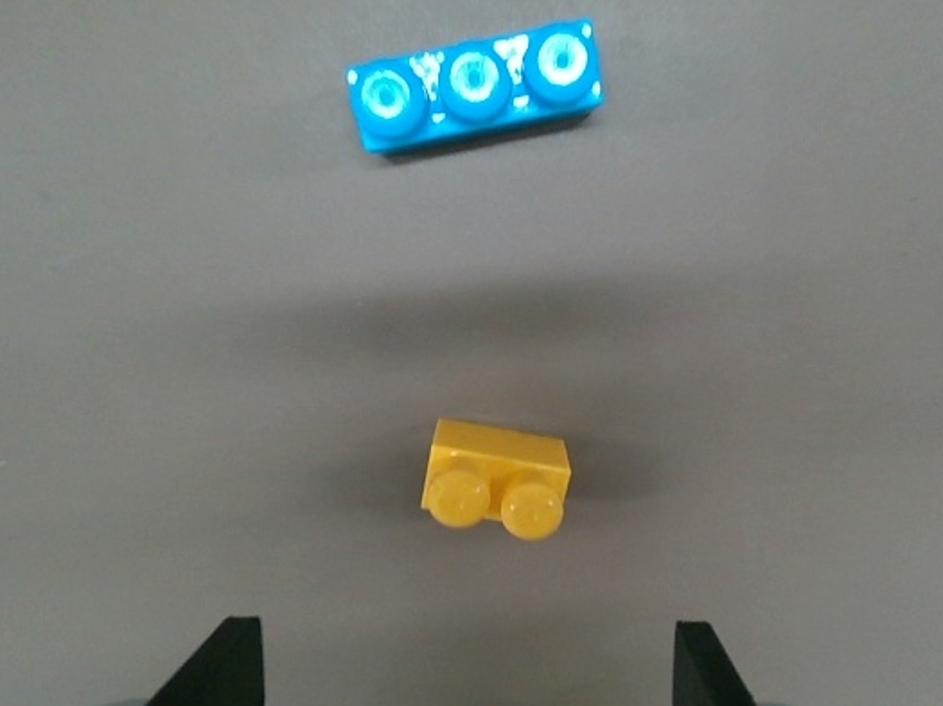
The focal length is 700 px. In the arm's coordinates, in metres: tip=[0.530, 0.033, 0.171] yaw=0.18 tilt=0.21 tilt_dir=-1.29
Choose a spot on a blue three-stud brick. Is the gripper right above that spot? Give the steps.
Blue three-stud brick: pixel (476, 87)
Where the gripper would land: (485, 394)
Offset right in the image ≈ 0.003 m
Offset up in the image ≈ 0.133 m
Image right, in the arm's axes = (cos(yaw), sin(yaw)) = (cos(0.18), sin(0.18)) = (0.984, 0.179)
Image up, in the arm's axes = (-sin(yaw), cos(yaw)) = (-0.179, 0.984)
Move = offset right * image right + offset up * image up = 0.003 * (0.984, 0.179) + 0.133 * (-0.179, 0.984) = (-0.021, 0.131) m
Target = tip + move = (0.530, 0.033) + (-0.021, 0.131) = (0.509, 0.164) m
Distance to move = sqrt((-0.021)^2 + 0.131^2) = 0.133 m
Lined up (within 0.02 m)? 0.133 >= 0.02, so no
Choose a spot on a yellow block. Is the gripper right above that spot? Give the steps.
Yellow block: pixel (487, 473)
Where the gripper would land: (485, 394)
Offset right in the image ≈ 0.001 m
Offset up in the image ≈ -0.023 m
Image right, in the arm's axes = (cos(yaw), sin(yaw)) = (cos(0.18), sin(0.18)) = (0.984, 0.179)
Image up, in the arm's axes = (-sin(yaw), cos(yaw)) = (-0.179, 0.984)
Move = offset right * image right + offset up * image up = 0.001 * (0.984, 0.179) + (-0.023) * (-0.179, 0.984) = (0.005, -0.022) m
Target = tip + move = (0.530, 0.033) + (0.005, -0.022) = (0.535, 0.011) m
Distance to move = sqrt(0.005^2 + (-0.022)^2) = 0.023 m
Lined up (within 0.02 m)? 0.023 >= 0.02, so no
